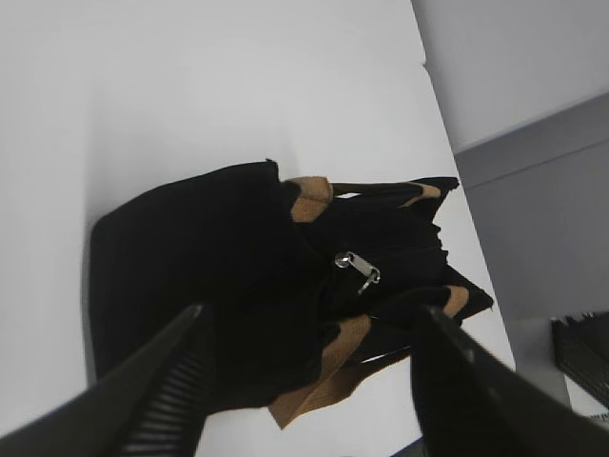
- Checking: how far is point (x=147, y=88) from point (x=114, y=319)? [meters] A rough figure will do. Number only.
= 0.15
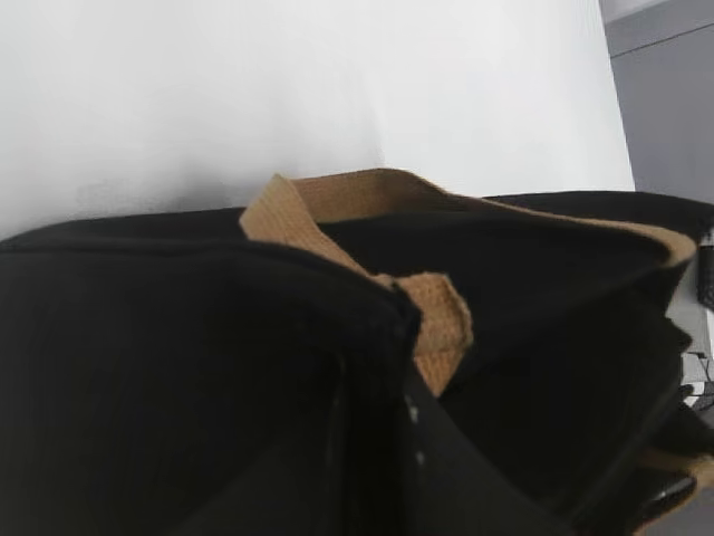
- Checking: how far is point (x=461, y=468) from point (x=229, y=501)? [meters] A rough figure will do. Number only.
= 0.03
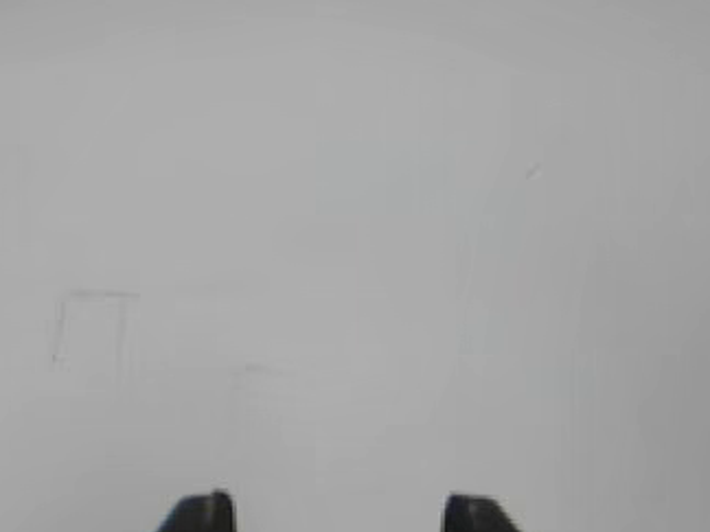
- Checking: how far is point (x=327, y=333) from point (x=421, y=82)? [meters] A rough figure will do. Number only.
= 0.14
